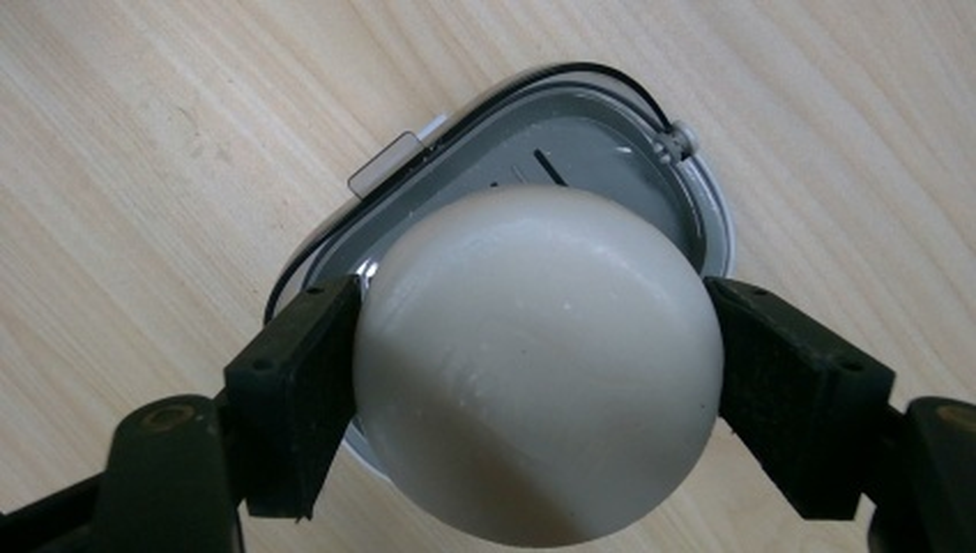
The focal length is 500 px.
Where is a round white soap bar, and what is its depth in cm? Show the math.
Position in the image: (537, 369)
Opposite edges: (355, 366), (721, 366)
Size in the image = 721 - 355 = 366 px
Real size ~ 6.1 cm
Distance = focal length * real size / size in the image = 500 * 6.1 / 366 = 8.3 cm
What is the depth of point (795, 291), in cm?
18.3
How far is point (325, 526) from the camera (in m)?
0.208
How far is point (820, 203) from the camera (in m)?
0.177
